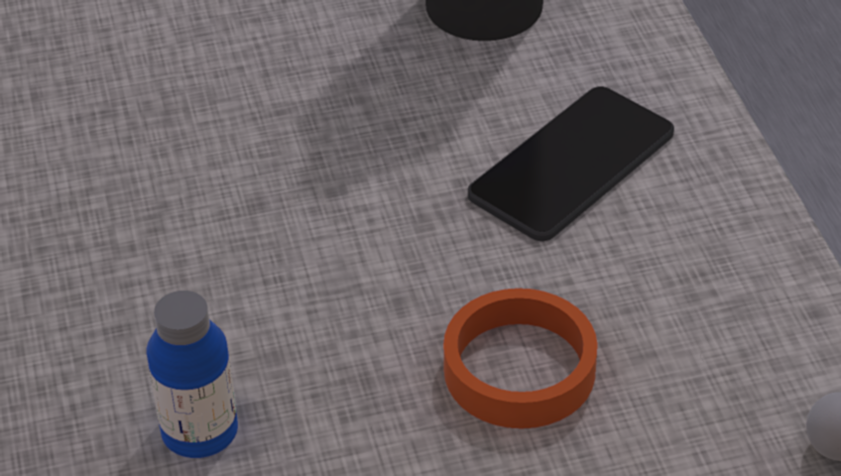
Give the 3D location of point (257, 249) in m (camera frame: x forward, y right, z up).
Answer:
(1.241, -0.107, -0.007)

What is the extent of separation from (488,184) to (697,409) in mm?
225

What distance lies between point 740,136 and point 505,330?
24.5cm

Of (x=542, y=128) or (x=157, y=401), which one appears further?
(x=542, y=128)

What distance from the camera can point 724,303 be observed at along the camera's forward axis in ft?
3.93

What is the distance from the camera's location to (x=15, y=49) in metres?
1.39

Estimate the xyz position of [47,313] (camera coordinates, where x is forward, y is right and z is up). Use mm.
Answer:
(1203, -237, -48)

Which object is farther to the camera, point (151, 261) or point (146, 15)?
point (146, 15)

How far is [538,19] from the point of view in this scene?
1.41m

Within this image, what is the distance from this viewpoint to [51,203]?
4.183 feet

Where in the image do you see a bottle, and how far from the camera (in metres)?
(190, 377), 1.068 metres

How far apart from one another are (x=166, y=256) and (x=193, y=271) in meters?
0.02

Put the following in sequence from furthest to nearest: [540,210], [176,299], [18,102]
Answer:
[18,102]
[540,210]
[176,299]

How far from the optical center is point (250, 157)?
1304mm

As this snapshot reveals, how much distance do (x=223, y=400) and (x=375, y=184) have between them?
0.24 m

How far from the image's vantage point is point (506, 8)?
1.37 m

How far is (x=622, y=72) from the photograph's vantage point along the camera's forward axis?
1.36 metres

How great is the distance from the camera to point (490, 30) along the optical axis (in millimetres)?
1382
